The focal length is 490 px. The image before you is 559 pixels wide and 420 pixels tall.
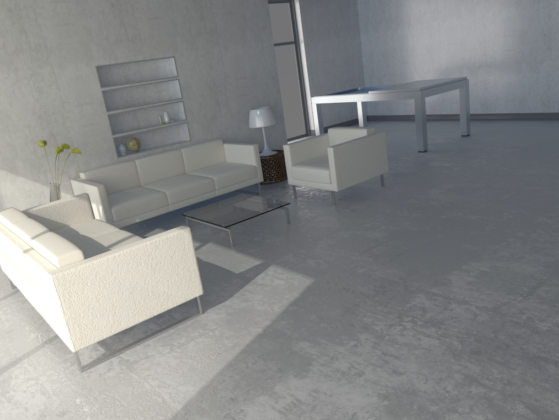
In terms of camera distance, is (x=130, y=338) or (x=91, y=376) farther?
(x=130, y=338)

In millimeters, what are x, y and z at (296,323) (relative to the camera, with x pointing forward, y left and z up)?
(2807, -98, -651)

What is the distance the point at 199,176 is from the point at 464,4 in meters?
5.59

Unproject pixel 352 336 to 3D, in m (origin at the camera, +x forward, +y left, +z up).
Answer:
(2.59, -0.39, -0.67)

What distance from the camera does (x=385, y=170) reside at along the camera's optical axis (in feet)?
17.0

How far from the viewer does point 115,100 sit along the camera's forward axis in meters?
5.52

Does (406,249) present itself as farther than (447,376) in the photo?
Yes

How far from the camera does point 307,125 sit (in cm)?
949

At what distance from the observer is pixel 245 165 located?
5.58 metres

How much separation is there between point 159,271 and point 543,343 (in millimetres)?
2006

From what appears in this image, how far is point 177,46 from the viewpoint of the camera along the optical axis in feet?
18.6

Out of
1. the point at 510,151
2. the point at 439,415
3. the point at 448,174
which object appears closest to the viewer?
the point at 439,415

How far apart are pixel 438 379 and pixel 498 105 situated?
7057 millimetres

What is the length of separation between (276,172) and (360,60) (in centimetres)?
485

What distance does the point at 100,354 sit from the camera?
2.79 m

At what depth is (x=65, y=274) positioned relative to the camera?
2.46 metres

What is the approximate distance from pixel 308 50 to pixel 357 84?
1454 millimetres

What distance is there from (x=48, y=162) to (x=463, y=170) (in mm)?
4328

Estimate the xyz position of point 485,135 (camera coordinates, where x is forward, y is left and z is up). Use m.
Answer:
(7.16, -3.01, 1.09)

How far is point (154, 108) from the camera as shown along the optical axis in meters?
5.82

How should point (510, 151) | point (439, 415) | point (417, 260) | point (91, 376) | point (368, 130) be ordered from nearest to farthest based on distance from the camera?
point (439, 415) → point (91, 376) → point (417, 260) → point (368, 130) → point (510, 151)

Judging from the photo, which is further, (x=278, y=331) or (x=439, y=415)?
(x=278, y=331)

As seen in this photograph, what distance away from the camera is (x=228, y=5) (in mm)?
6017
